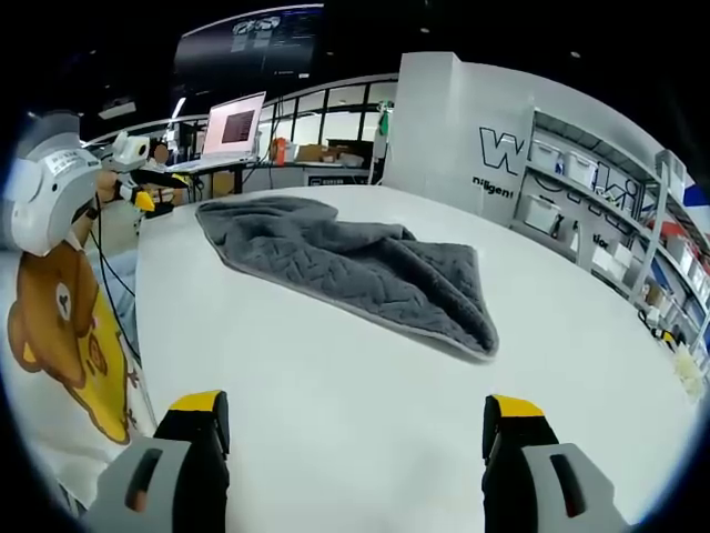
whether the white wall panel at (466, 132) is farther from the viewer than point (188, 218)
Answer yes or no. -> Yes.
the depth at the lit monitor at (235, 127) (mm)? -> Roughly 621 mm.
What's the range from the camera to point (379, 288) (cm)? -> Maybe 25 cm.
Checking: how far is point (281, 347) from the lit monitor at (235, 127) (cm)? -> roughly 84 cm
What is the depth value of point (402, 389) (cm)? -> 17 cm from the camera.
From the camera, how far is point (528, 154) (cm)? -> That's 144 cm.
